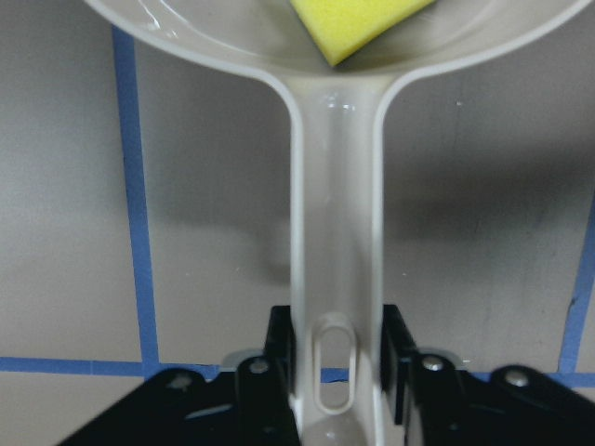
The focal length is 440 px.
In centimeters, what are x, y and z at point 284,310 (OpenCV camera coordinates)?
(-0.7, 3.1, 15.0)

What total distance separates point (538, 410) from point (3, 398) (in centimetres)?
28.8

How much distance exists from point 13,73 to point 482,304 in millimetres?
265

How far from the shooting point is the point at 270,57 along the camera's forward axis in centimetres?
19.1

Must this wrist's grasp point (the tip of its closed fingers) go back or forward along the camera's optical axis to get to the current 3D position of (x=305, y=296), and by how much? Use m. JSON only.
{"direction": "back", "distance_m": 0.018}

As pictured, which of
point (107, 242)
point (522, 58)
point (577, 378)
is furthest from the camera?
point (577, 378)

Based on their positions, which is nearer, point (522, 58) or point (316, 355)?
point (316, 355)

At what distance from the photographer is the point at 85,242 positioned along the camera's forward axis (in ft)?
0.751

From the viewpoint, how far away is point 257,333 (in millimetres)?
242

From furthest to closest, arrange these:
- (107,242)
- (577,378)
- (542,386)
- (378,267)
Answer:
(577,378)
(107,242)
(378,267)
(542,386)

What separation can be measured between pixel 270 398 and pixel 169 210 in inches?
5.92

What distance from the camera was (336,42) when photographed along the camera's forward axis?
0.170 m

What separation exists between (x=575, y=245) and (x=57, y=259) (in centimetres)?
27.5

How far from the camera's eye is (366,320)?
5.67 inches

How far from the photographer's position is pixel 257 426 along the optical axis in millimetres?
80

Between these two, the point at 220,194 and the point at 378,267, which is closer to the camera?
the point at 378,267

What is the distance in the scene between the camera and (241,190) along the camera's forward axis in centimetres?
22.1

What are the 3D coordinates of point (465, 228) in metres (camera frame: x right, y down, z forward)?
(0.083, 0.003, 0.225)

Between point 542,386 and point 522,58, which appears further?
point 522,58

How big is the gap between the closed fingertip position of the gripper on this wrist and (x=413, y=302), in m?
0.091

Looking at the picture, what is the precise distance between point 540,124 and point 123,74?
0.202m

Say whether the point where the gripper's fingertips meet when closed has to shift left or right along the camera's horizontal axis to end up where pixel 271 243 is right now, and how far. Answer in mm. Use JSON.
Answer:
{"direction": "left", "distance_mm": 29}

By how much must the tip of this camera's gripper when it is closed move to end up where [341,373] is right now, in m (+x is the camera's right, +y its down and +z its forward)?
(0.009, 0.047, 0.088)

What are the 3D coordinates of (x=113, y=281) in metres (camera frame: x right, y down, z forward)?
(-0.103, 0.032, 0.235)

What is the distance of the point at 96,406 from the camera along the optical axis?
0.256m

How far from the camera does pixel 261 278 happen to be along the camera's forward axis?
234mm

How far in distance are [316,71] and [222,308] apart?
13.4cm
